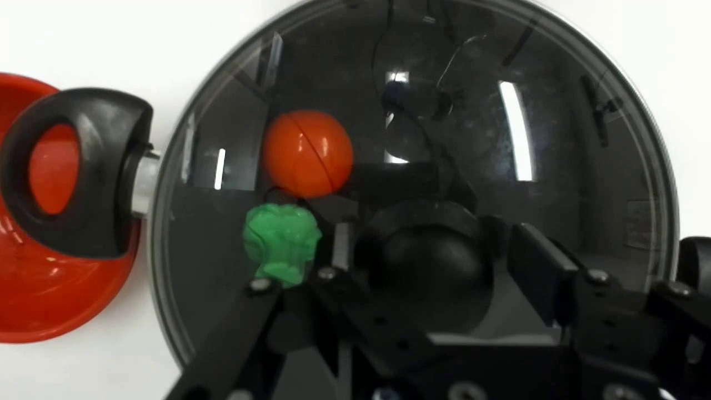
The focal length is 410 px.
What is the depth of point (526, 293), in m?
0.15
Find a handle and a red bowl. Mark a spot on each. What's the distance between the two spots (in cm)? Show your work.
Handle: at (107, 114), depth ≈ 19.3 cm
Red bowl: at (58, 288), depth ≈ 27.8 cm
Difference in the image plane ≈ 13.2 cm
Depth difference = 27.8 - 19.3 = 8.5 cm
Total distance = √(difference in the image plane² + depth difference²) = √(13.2² + 8.5²) = 15.7 cm
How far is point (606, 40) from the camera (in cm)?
28.5
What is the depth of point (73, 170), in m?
0.28
